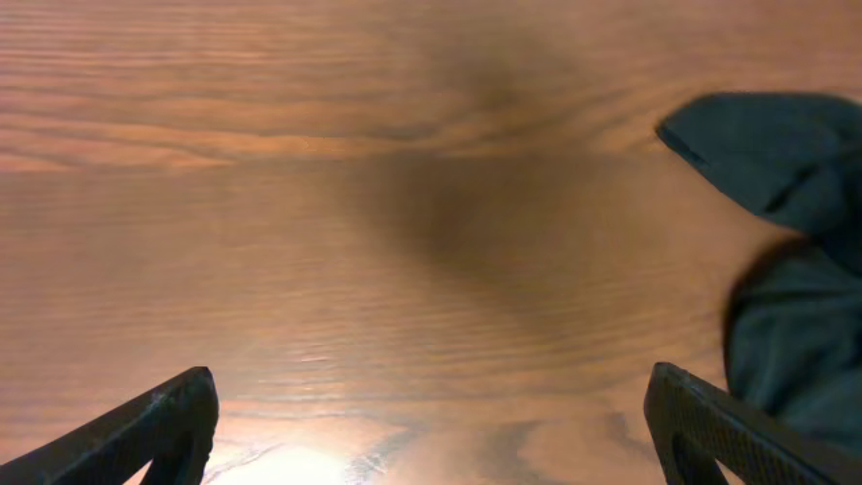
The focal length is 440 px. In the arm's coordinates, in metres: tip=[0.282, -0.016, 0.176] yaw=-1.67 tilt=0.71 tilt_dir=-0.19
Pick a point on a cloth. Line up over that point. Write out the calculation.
Cloth: pixel (771, 146)
Where the gripper would land: (403, 376)
Gap right in the image ≈ 0.278 m
Gap up in the image ≈ 0.171 m
Image right, in the arm's axes = (cos(yaw), sin(yaw)) = (cos(-1.67), sin(-1.67)) = (-0.099, -0.995)
Image up, in the arm's axes = (-sin(yaw), cos(yaw)) = (0.995, -0.099)
Move = gap right * image right + gap up * image up = 0.278 * (-0.099, -0.995) + 0.171 * (0.995, -0.099) = (0.143, -0.294) m
Target = tip + move = (0.282, -0.016) + (0.143, -0.294) = (0.425, -0.310) m
Distance to move = sqrt(0.143^2 + (-0.294)^2) = 0.327 m
Lined up before moving (within 0.02 m)? 0.327 >= 0.02, so no
